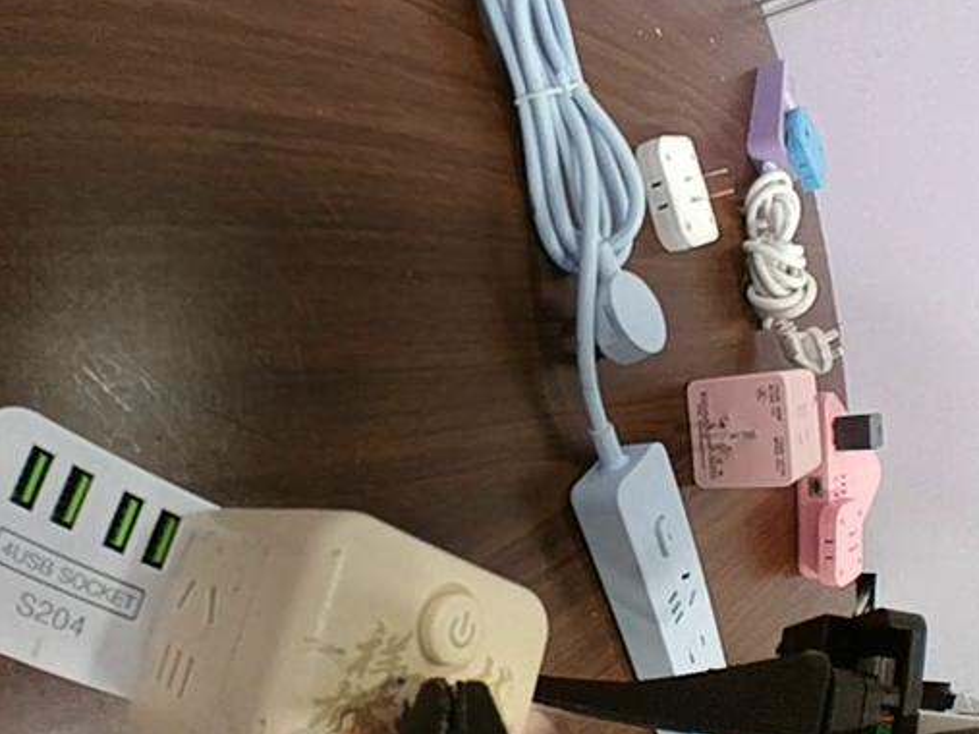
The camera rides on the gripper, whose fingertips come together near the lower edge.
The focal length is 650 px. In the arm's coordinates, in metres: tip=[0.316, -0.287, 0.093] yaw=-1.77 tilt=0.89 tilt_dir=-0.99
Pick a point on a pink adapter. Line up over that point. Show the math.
Pink adapter: at (755, 433)
Going straight down, the gripper lands at: (227, 602)
Error right in the picture ~ 0.259 m
Error up in the picture ~ 0.054 m
Picture right, in the arm's axes = (cos(yaw), sin(yaw)) = (cos(-1.77), sin(-1.77)) = (-0.198, -0.980)
Picture up, in the arm's axes = (-sin(yaw), cos(yaw)) = (0.980, -0.198)
Move = error right * picture right + error up * picture up = 0.259 * (-0.198, -0.980) + 0.054 * (0.980, -0.198) = (0.002, -0.265) m
New position = tip + move = (0.316, -0.287) + (0.002, -0.265) = (0.318, -0.552) m
Distance to move = sqrt(0.002**2 + (-0.265)**2) = 0.265 m
Lined up already (within 0.02 m)? 0.265 >= 0.02, so no
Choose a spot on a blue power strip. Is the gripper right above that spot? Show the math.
Blue power strip: at (653, 564)
Going straight down, the gripper lands at: (227, 602)
Error right in the picture ~ 0.174 m
Error up in the picture ~ -0.004 m
Picture right, in the arm's axes = (cos(yaw), sin(yaw)) = (cos(-1.77), sin(-1.77)) = (-0.198, -0.980)
Picture up, in the arm's axes = (-sin(yaw), cos(yaw)) = (0.980, -0.198)
Move = error right * picture right + error up * picture up = 0.174 * (-0.198, -0.980) + (-0.004) * (0.980, -0.198) = (-0.038, -0.170) m
New position = tip + move = (0.316, -0.287) + (-0.038, -0.170) = (0.278, -0.457) m
Distance to move = sqrt((-0.038)**2 + (-0.170)**2) = 0.174 m
Lined up (within 0.02 m)? 0.174 >= 0.02, so no
